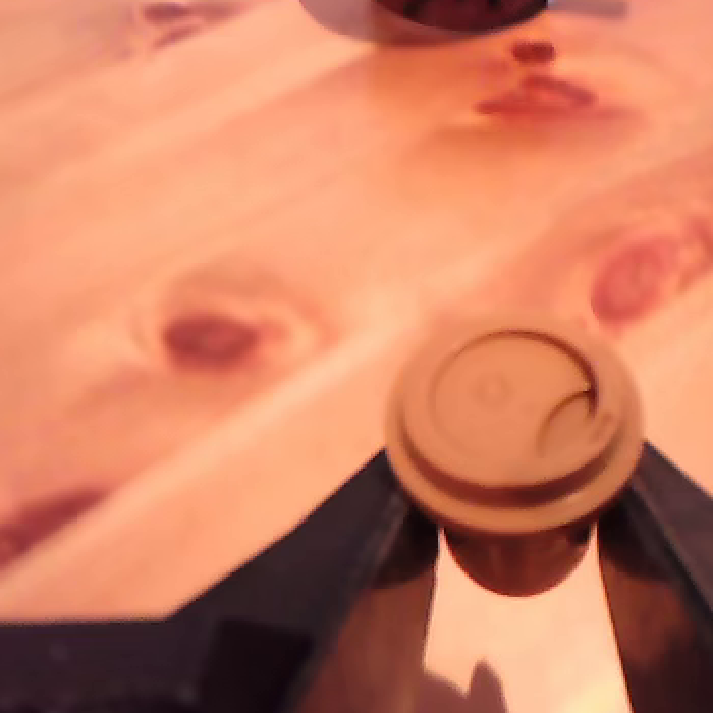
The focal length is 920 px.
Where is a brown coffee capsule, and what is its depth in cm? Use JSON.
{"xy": [516, 434], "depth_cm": 10.5}
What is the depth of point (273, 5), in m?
0.329
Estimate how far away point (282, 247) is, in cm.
24.6
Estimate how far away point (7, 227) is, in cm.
24.8
